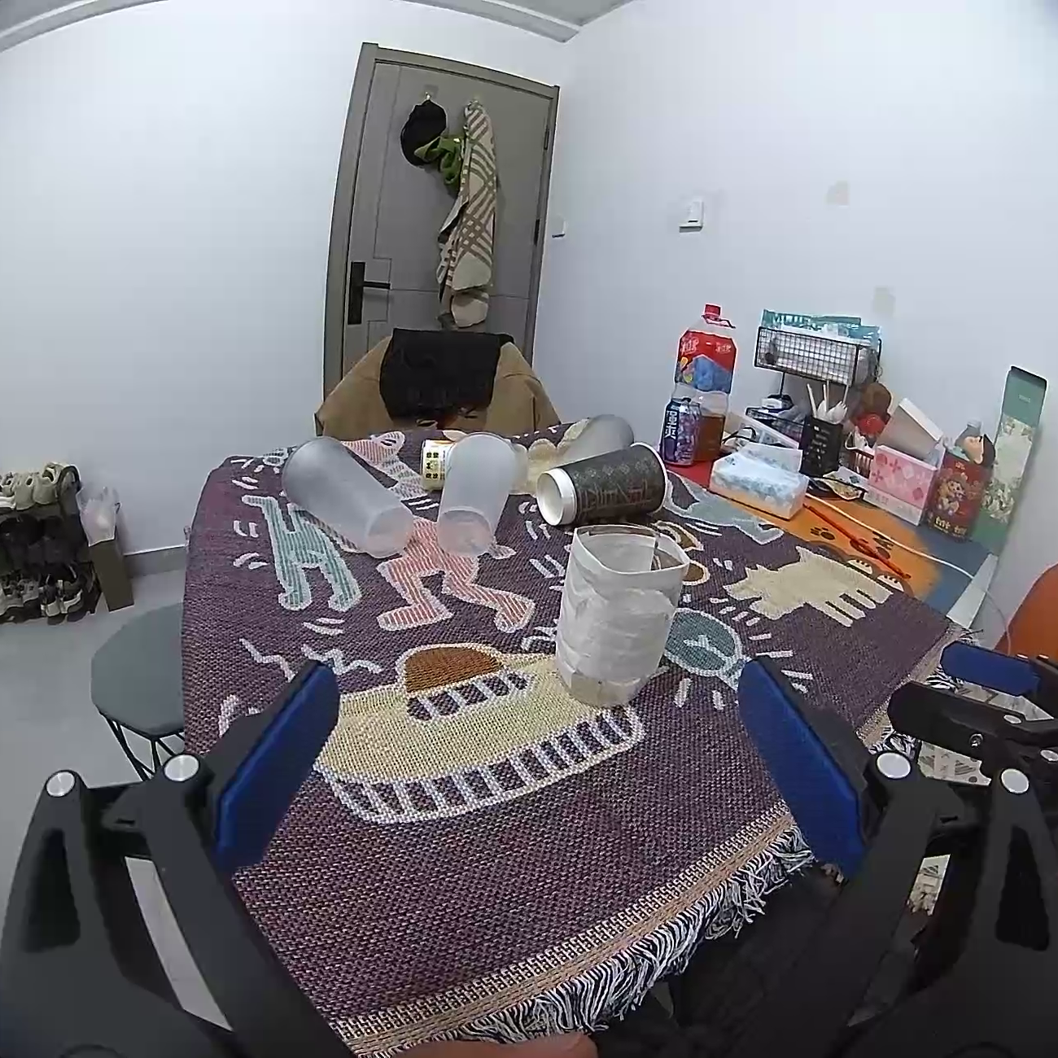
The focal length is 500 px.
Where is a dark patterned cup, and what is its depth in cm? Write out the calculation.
Location: (606, 485)
Edges: (540, 512), (667, 474)
Apparent size = √((667 − 540)² + (512 − 474)²) = 133 px
True size ≈ 15.7 cm
Distance = focal length × true size / apparent size = 500 × 15.7 / 133 = 59.0 cm
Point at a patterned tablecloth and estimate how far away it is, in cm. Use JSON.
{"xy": [456, 782], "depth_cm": 24.5}
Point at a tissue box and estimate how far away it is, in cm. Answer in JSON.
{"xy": [761, 485], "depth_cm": 69.3}
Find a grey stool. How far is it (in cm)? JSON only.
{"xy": [138, 684], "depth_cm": 62.9}
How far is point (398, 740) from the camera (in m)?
0.264
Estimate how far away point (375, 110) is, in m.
1.342
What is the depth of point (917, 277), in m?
0.774
